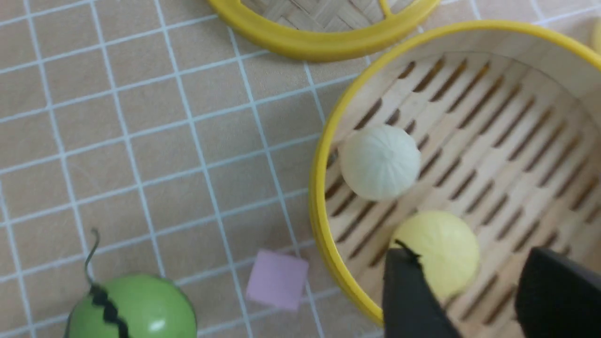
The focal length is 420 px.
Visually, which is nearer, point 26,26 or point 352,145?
point 352,145

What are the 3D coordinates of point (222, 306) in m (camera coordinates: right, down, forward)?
(-0.054, 0.091, 0.292)

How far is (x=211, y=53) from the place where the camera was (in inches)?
12.75

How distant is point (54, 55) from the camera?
1.040 ft

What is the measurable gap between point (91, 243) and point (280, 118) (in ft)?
0.525

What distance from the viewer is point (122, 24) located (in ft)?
1.069

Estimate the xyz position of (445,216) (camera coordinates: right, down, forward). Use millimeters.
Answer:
(86, 25, 252)

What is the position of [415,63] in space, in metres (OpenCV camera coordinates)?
(0.082, -0.080, 0.308)

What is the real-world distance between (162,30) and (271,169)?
0.137m

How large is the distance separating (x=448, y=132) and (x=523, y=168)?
5.5cm

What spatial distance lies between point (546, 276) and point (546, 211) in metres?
0.212

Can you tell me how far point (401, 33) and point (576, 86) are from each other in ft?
0.402

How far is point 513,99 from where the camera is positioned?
30.0 centimetres

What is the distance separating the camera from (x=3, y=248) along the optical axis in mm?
297

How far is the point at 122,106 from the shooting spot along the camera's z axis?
1.035ft

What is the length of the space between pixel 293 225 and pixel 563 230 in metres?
0.181

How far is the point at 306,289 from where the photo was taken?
29.6cm

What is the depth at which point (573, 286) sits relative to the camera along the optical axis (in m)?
0.095

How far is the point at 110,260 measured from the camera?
295mm
